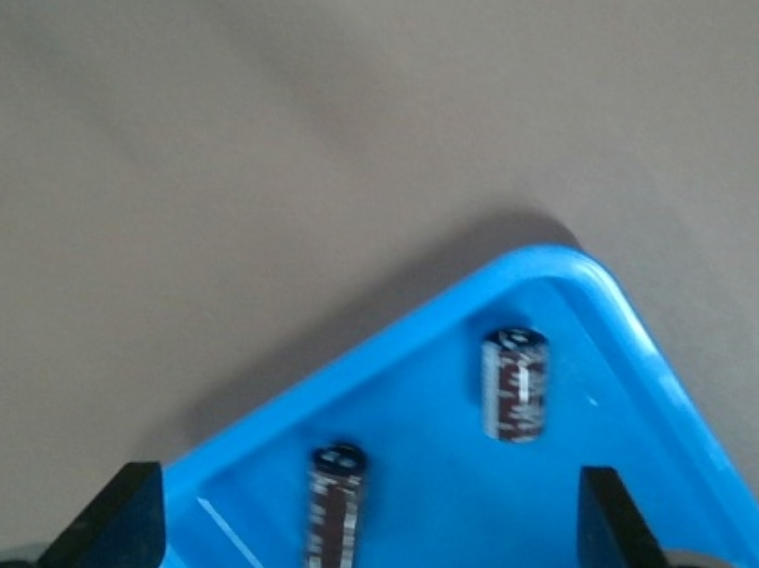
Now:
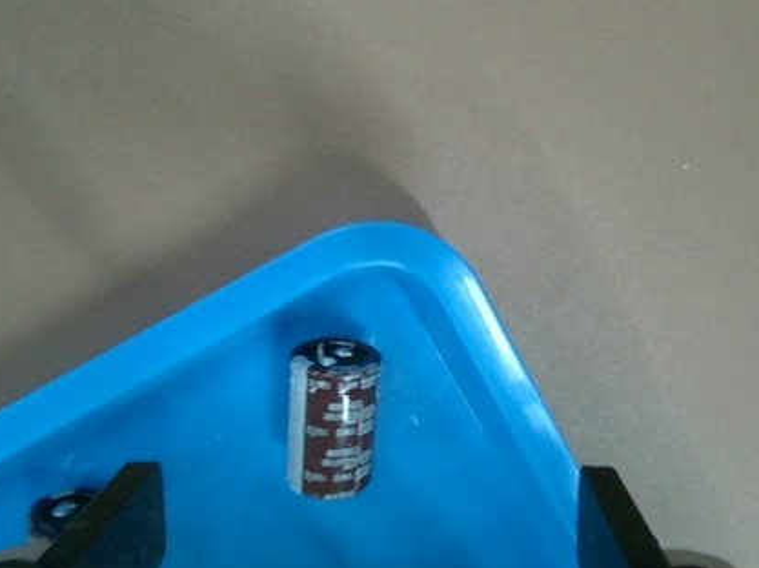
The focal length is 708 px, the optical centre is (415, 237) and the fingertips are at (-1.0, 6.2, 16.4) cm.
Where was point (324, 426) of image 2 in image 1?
[510, 390]
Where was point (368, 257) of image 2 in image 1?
[533, 270]
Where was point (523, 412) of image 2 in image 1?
[656, 378]
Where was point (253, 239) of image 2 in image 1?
[448, 262]
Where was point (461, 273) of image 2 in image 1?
[602, 276]
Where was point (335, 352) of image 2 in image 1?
[514, 337]
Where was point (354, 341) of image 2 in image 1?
[526, 329]
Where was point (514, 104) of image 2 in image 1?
[630, 147]
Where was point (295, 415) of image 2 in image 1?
[489, 383]
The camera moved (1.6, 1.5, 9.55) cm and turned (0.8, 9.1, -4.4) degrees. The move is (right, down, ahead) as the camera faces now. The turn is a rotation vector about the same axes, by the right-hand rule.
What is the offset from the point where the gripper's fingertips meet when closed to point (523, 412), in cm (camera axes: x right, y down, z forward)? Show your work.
In image 1: (656, 378)
Lens distortion: small, but the shift is too small to rely on once the turn is undone
Depth by eye ~ 23.0 cm
Right of the camera = (x - centre x) * depth / focal length = (523 - 415) * 23.0 / 708 = 3.5 cm
Down from the camera = (y - centre y) * depth / focal length = (412 - 237) * 23.0 / 708 = 5.7 cm
From the fingertips = (right, down, depth) - fingertips = (3.5, 5.7, 23.0) - (-1.0, 6.2, 16.4) = (4.5, -0.5, 6.6) cm
Between the fingers? no
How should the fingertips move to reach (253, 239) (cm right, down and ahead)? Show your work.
In image 1: (448, 262)
Lens distortion: small
Without the rotation = (448, 262) rotated by (-0.8, -9.1, 4.4) degrees = (333, 270)
Parallax in x = 333 - 253 = 80 px
Pixels from centre = 333 - 415 = -82 px
Depth = (focal length * move right - pixels from centre * move ahead) / parallax = (708 * 1.6 - (-82) * 9.55) / 80 = (1132.8 - (-783.1)) / 80 = 1915.9 / 80 = 23.9 cm
Right of the camera = (x - centre x) * depth / focal length = (253 - 415) * 23.9 / 708 = -5.5 cm
Down from the camera = (y - centre y) * depth / focal length = (239 - 237) * 23.9 / 708 = 0.1 cm
From the fingertips = (right, down, depth) - fingertips = (-5.5, 0.1, 23.9) - (-1.0, 6.2, 16.4) = (-4.5, -6.1, 7.5) cm
Between the fingers? no
